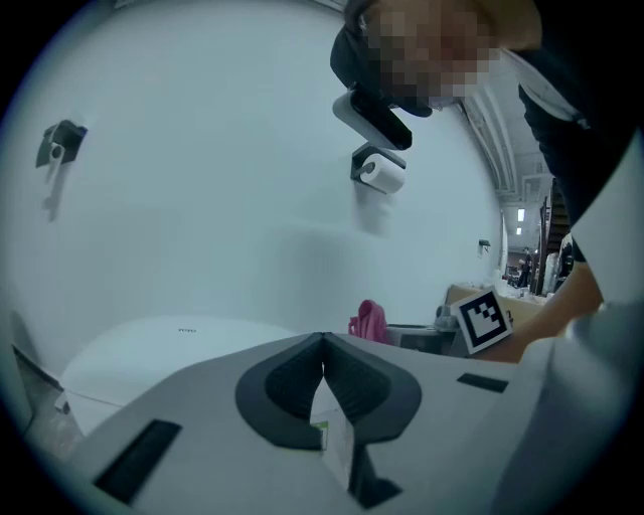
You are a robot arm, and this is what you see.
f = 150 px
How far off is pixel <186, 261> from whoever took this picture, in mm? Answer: Roughly 292 millimeters from the viewpoint.
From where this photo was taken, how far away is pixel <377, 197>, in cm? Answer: 50 centimeters or so.
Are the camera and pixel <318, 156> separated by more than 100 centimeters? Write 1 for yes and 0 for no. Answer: 0
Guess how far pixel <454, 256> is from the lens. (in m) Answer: It's about 0.82 meters away.
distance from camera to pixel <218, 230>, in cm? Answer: Close to 32 centimeters.
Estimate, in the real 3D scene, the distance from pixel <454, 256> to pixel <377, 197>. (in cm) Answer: ~78 centimeters
